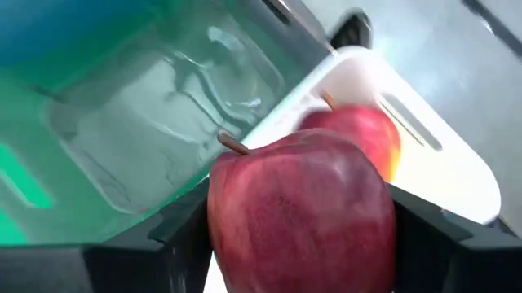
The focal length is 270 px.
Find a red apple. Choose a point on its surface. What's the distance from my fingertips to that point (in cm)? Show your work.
Where the fingertips would meet: pixel (285, 192), depth ~ 10.9 cm
Red apple: pixel (302, 212), depth ~ 7.2 cm
Forward = object depth - fingertip depth = 7.2 - 10.9 = -3.7 cm
Right of the fingertips ~ 0.1 cm
Down from the fingertips ~ -0.1 cm
Distance = sqrt(forward**2 + right**2 + down**2) = sqrt((-3.7)**2 + 0.1**2 + (-0.1)**2) = 3.7 cm
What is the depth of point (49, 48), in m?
0.216
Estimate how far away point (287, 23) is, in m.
0.251
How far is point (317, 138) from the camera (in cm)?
8.5
